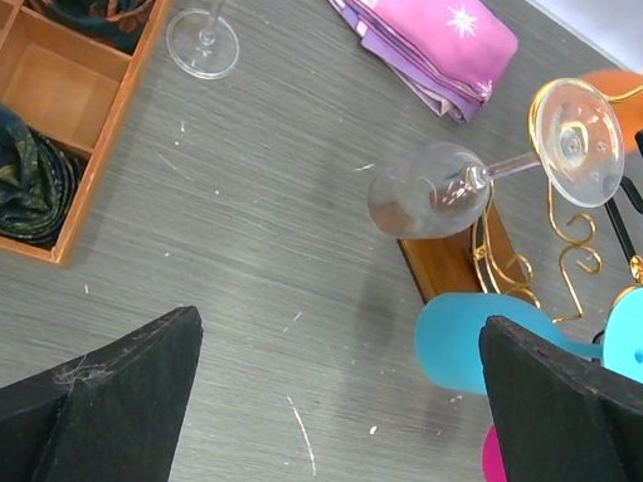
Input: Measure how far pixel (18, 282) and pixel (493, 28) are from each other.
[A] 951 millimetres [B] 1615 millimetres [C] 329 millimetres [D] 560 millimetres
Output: [D]
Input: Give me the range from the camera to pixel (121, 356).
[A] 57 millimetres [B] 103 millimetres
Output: [B]
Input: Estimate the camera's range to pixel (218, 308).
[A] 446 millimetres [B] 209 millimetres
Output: [A]
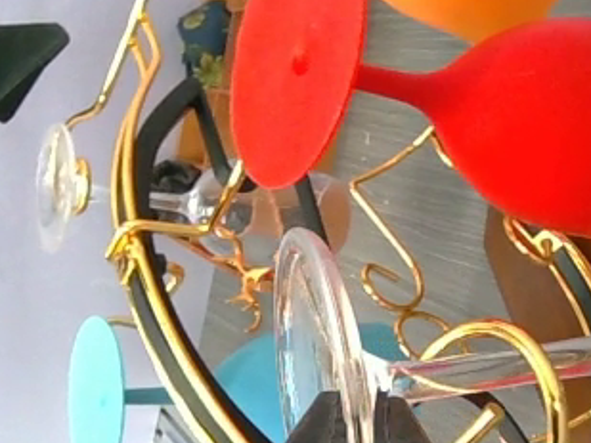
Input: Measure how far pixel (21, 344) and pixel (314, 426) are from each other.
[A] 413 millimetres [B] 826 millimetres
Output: [B]
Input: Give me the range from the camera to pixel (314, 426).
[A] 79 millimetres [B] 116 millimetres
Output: [B]
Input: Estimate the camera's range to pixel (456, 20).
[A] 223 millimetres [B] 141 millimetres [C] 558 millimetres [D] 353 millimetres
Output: [D]
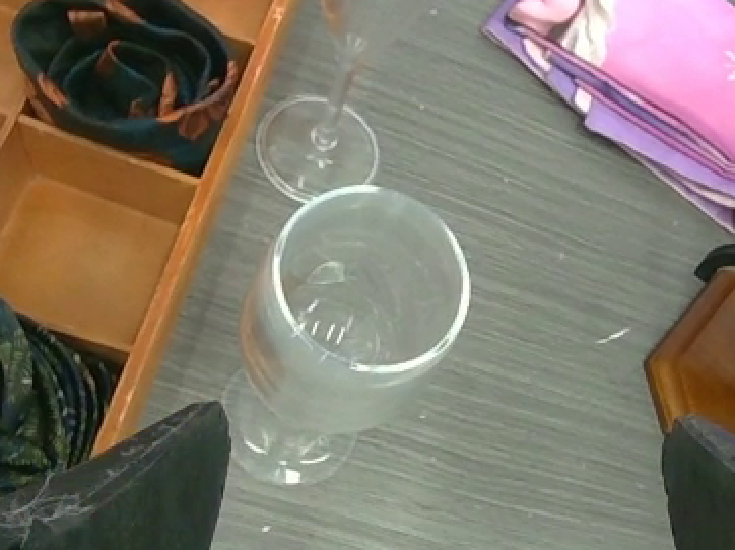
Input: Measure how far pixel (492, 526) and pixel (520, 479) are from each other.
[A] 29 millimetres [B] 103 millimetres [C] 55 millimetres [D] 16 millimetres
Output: [A]
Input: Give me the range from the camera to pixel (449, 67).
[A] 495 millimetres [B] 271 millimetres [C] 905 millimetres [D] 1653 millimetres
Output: [A]
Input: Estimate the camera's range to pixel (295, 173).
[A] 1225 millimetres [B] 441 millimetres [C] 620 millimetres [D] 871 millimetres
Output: [B]
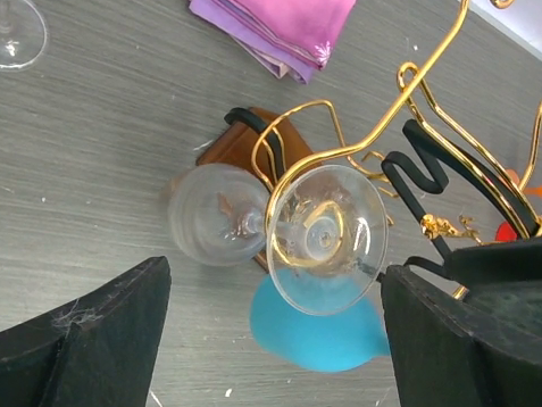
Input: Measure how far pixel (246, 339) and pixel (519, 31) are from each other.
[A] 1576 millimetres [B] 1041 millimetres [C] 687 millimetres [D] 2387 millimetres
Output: [C]
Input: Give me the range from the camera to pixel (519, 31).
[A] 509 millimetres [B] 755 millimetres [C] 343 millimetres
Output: [B]
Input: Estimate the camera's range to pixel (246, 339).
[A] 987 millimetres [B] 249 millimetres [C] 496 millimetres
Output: [C]
